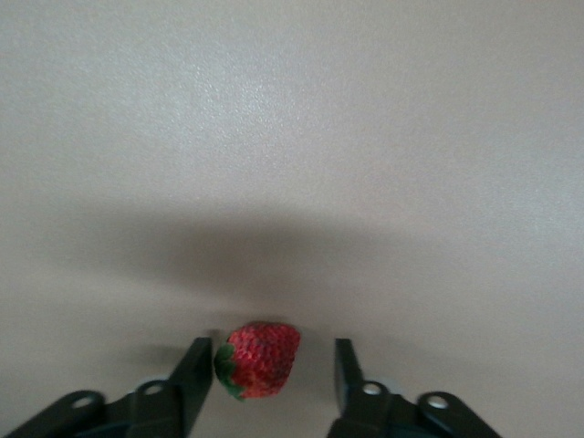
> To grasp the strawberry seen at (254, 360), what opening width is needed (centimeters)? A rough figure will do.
3
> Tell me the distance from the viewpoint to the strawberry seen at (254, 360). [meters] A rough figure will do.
0.14
